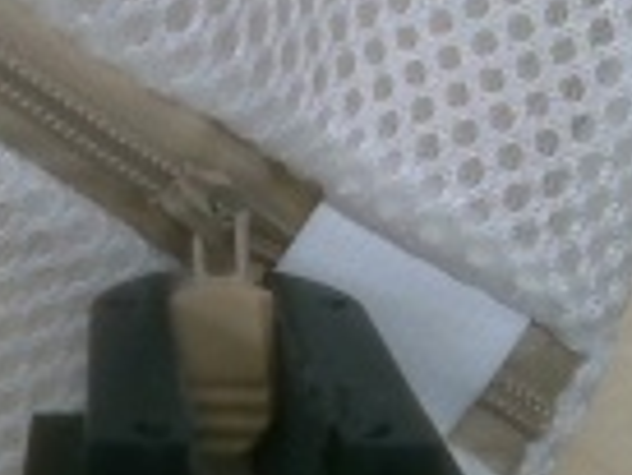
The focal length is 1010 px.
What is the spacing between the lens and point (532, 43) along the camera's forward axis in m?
0.101

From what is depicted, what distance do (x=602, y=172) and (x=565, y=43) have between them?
0.079 ft

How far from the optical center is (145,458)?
71 mm

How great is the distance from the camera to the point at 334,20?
0.324 feet

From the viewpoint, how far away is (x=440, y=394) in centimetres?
10.3

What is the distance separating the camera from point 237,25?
0.095m

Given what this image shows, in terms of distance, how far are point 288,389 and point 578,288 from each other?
0.161 feet

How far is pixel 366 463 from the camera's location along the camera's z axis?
0.073 metres

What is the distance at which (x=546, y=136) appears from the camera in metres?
0.107

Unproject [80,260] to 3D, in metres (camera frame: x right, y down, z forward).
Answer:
(-0.023, 0.002, 0.097)

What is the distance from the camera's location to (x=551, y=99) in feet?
0.340

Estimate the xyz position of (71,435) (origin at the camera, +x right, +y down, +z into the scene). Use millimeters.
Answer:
(-21, 17, 83)

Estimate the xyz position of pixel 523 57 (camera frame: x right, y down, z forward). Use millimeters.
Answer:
(19, -17, 101)

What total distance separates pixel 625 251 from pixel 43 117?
0.228 ft

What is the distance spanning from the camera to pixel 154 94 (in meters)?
0.096
